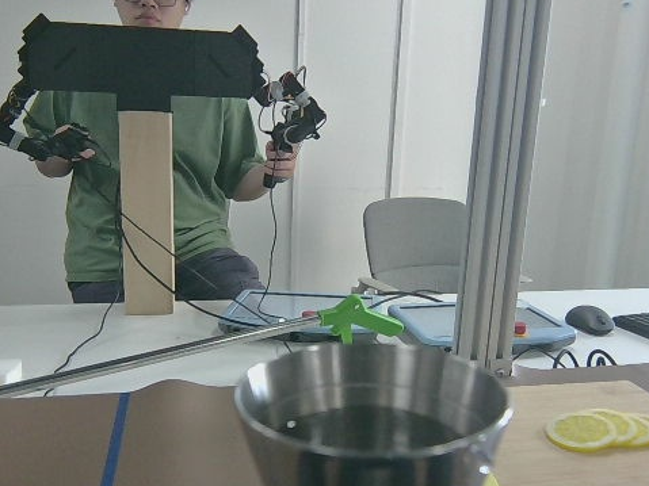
**Question:** Taking 0.38 m as the threshold, is the surface at (x=136, y=372) beyond it from the camera? Return JSON.
**Answer:** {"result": true}

**Question:** Is the surface at (x=126, y=106) further back in the scene than the surface at (x=145, y=364)? Return JSON.
**Answer:** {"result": true}

**Question:** Which one is more in the foreground, the surface at (x=178, y=456) or the surface at (x=642, y=229)? Return JSON.
**Answer:** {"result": "surface at (x=178, y=456)"}

